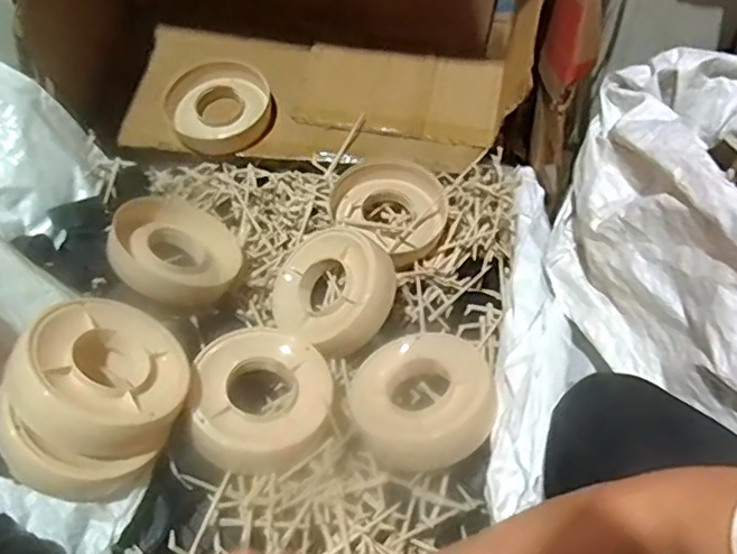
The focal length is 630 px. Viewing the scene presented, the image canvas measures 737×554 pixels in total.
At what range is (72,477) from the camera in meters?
0.57

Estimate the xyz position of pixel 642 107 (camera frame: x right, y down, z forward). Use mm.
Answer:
(284, -176, 659)

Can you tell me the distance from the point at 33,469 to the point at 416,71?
736 mm

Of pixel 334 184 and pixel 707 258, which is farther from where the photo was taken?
pixel 334 184

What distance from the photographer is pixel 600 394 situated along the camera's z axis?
51.8cm

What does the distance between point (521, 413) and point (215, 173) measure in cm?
57.6

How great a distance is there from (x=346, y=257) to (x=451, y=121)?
31.0cm

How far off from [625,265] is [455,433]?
0.807 feet

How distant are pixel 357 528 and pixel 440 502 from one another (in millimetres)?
90

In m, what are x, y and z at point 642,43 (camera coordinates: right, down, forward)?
(0.324, -0.276, 0.751)

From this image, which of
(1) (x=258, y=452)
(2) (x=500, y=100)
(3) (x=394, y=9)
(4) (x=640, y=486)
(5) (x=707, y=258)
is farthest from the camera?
(3) (x=394, y=9)

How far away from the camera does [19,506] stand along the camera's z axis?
587 mm

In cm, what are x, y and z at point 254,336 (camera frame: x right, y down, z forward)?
(-12.7, 6.7, 70.7)

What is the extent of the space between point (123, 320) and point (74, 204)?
0.29 m

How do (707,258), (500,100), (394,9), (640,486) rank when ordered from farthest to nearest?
(394,9) → (500,100) → (707,258) → (640,486)

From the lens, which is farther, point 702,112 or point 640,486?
point 702,112

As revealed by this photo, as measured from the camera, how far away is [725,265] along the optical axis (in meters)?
0.54

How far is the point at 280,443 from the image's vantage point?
25.26 inches

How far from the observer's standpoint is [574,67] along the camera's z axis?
0.75 metres

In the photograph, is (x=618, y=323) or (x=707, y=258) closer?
(x=707, y=258)

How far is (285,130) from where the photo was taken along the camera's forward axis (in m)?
0.97

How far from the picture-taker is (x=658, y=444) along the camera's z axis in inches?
19.60

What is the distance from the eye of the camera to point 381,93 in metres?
0.98
